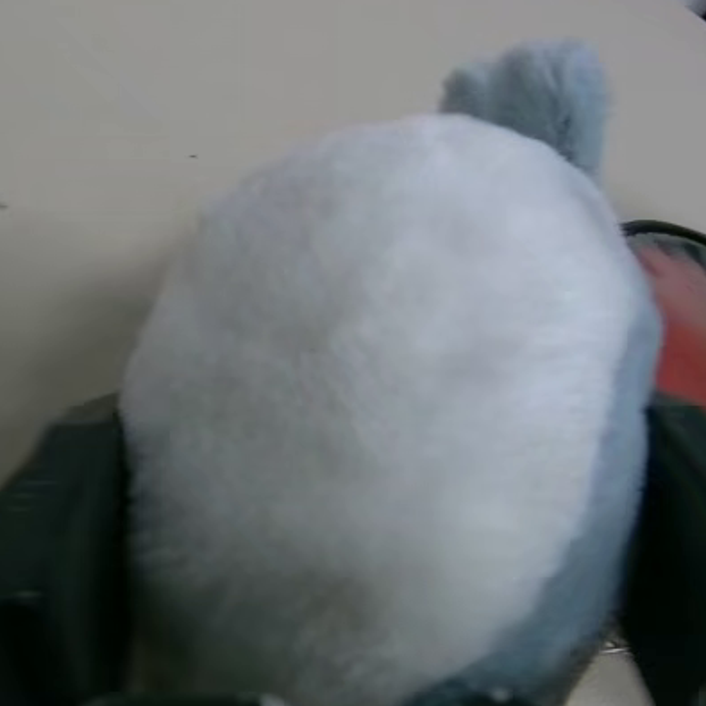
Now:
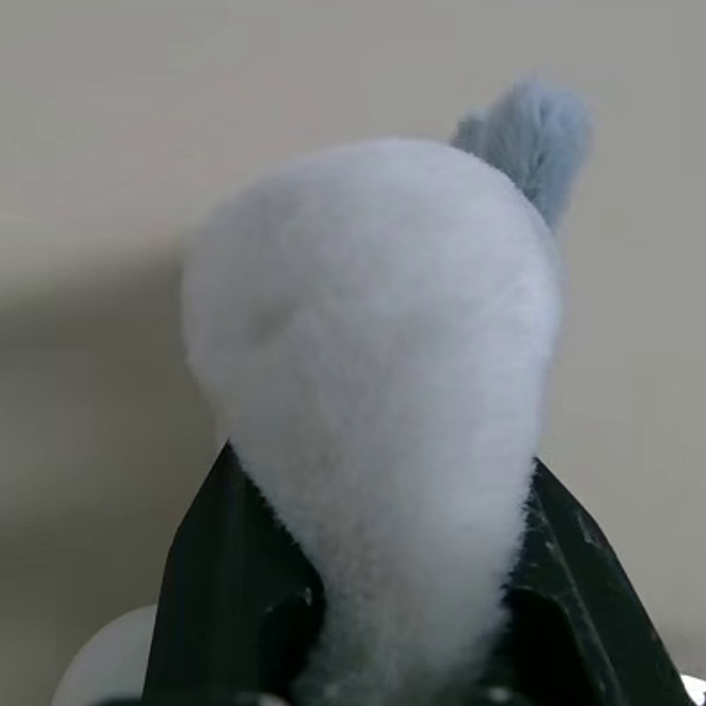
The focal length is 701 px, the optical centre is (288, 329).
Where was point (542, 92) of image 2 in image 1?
moved
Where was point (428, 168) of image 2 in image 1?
moved
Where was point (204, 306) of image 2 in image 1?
moved
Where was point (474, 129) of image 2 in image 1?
moved
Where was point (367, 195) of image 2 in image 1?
moved
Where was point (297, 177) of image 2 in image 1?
moved
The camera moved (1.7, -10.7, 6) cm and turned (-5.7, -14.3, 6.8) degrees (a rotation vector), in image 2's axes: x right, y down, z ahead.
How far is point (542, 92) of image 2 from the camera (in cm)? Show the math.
Same point in image 1: it moved, so can't triangulate
Estimated depth ≈ 9.7 cm
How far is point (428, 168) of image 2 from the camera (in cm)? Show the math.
Same point in image 1: it moved, so can't triangulate
Estimated depth ≈ 7.1 cm
